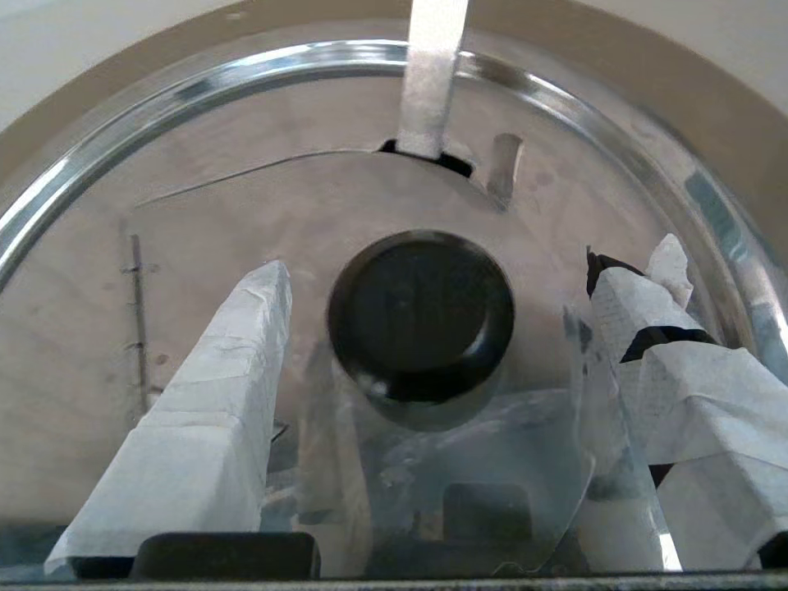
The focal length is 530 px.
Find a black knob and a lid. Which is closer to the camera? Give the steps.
Black knob: at (419, 315), depth ≈ 11.8 cm
Lid: at (217, 204), depth ≈ 16.9 cm
Comparison: 11.8 < 16.9
Closer to the camera: black knob
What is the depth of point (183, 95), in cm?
18.2
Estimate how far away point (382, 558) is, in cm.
11.2
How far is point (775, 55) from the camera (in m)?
0.16
